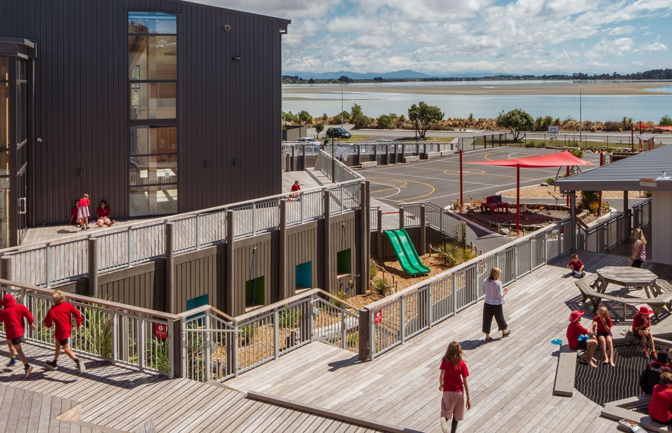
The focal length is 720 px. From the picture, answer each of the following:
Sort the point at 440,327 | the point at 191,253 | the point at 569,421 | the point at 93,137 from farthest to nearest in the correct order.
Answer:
the point at 93,137
the point at 191,253
the point at 440,327
the point at 569,421

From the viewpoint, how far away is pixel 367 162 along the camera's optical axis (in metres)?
51.6

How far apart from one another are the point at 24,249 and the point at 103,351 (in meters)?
2.65

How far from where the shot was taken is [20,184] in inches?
751

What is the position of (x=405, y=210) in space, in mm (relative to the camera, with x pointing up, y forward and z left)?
(262, 29520, -2890)

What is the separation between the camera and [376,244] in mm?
27150

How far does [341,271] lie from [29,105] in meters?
10.6

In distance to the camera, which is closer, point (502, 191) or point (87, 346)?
point (87, 346)

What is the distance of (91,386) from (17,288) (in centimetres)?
242

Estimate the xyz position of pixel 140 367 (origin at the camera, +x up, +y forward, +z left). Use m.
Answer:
(-2.16, 10.43, 2.78)

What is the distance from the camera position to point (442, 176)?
148 feet

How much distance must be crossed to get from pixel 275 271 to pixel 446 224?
1094 centimetres

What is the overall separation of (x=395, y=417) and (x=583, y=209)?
2378 cm

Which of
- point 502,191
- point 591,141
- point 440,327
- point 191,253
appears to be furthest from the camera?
point 591,141

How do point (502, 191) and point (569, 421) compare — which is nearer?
point (569, 421)

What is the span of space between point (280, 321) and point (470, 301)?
4.00 m

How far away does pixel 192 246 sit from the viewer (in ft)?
55.9

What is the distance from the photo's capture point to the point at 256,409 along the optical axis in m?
9.58

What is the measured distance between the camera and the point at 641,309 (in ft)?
40.4

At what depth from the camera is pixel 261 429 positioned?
910 cm

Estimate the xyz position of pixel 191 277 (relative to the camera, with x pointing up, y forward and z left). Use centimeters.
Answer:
(-141, 1692, 336)

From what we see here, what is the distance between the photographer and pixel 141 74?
22.1 m

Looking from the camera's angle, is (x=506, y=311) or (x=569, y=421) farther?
(x=506, y=311)
